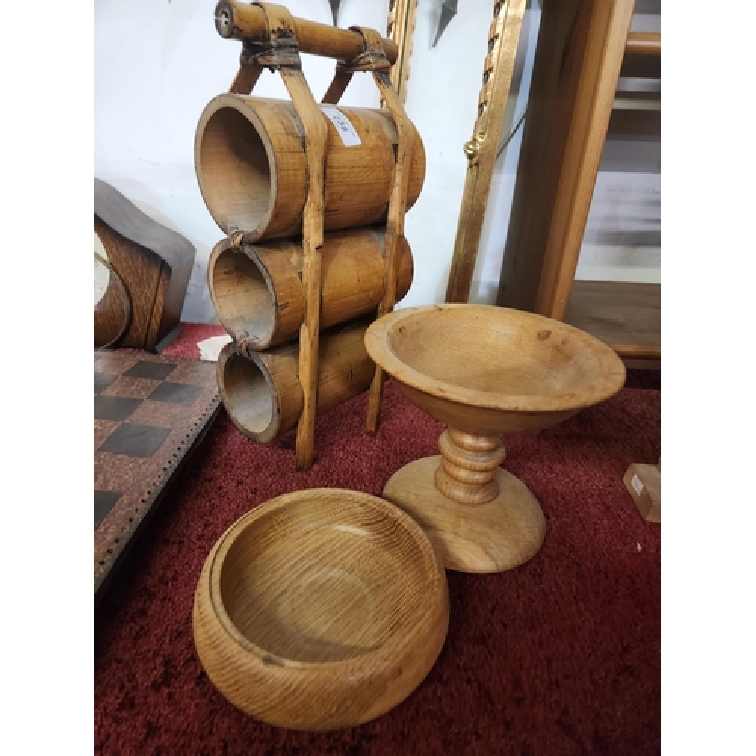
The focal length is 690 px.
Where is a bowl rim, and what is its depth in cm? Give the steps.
Location: (483, 396)
Edges: (368, 348), (622, 384)
Span in the image = sqrt((622 - 368)^2 + (384 - 348)^2) = 257 px
Physical span: about 18.9 cm
Depth = focal length * physical span / span in the image = 690 * 18.9 / 257 = 50.7 cm
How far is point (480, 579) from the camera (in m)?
0.584
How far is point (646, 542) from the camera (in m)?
0.641
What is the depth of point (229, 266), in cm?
65.8
